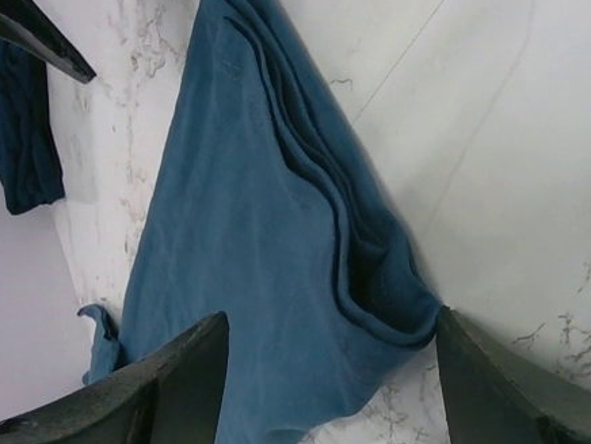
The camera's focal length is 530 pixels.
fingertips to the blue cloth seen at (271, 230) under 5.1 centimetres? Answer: No
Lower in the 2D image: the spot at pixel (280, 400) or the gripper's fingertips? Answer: The spot at pixel (280, 400)
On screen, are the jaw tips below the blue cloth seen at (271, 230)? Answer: Yes
